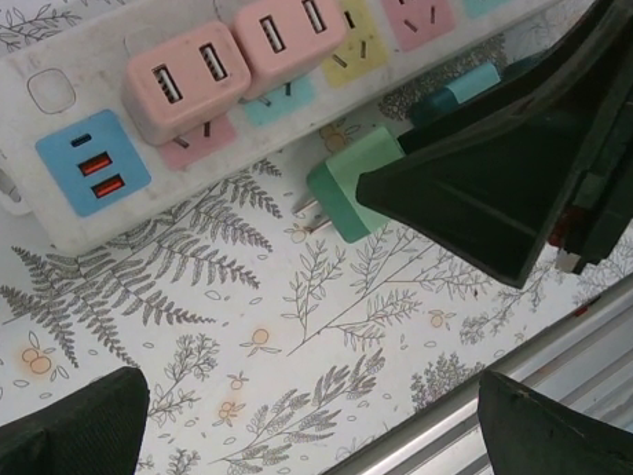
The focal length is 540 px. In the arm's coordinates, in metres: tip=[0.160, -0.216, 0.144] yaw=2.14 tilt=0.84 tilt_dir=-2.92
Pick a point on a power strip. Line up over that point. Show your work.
Power strip: at (28, 98)
Going straight down, the gripper lands at: (219, 326)
Gap right in the image: about -0.081 m
Gap up in the image: about 0.097 m
Image right, in the arm's axes = (cos(yaw), sin(yaw)) = (cos(2.14), sin(2.14)) = (-0.539, 0.842)
Image up, in the arm's axes = (-sin(yaw), cos(yaw)) = (-0.842, -0.539)
Move = gap right * image right + gap up * image up = -0.081 * (-0.539, 0.842) + 0.097 * (-0.842, -0.539) = (-0.038, -0.120) m
Goal = tip + move = (0.160, -0.216) + (-0.038, -0.120) = (0.122, -0.336) m
Distance to move = sqrt((-0.038)^2 + (-0.120)^2) = 0.126 m
Lined up to begin with (within 0.02 m)? 0.126 >= 0.02, so no
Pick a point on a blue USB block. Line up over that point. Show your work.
Blue USB block: at (95, 165)
Going straight down, the gripper lands at: (219, 326)
Gap right in the image: about -0.057 m
Gap up in the image: about 0.072 m
Image right, in the arm's axes = (cos(yaw), sin(yaw)) = (cos(2.14), sin(2.14)) = (-0.539, 0.842)
Image up, in the arm's axes = (-sin(yaw), cos(yaw)) = (-0.842, -0.539)
Move = gap right * image right + gap up * image up = -0.057 * (-0.539, 0.842) + 0.072 * (-0.842, -0.539) = (-0.030, -0.087) m
Goal = tip + move = (0.160, -0.216) + (-0.030, -0.087) = (0.130, -0.303) m
Distance to move = sqrt((-0.030)^2 + (-0.087)^2) = 0.092 m
Lined up to begin with (within 0.02 m)? 0.092 >= 0.02, so no
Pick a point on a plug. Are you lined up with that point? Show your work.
Plug: at (293, 28)
Going straight down, the gripper lands at: (219, 326)
Gap right in the image: about 0.013 m
Gap up in the image: about 0.116 m
Image right, in the arm's axes = (cos(yaw), sin(yaw)) = (cos(2.14), sin(2.14)) = (-0.539, 0.842)
Image up, in the arm's axes = (-sin(yaw), cos(yaw)) = (-0.842, -0.539)
Move = gap right * image right + gap up * image up = 0.013 * (-0.539, 0.842) + 0.116 * (-0.842, -0.539) = (-0.105, -0.052) m
Goal = tip + move = (0.160, -0.216) + (-0.105, -0.052) = (0.055, -0.268) m
Distance to move = sqrt((-0.105)^2 + (-0.052)^2) = 0.117 m
Lined up (within 0.02 m)? 0.117 >= 0.02, so no
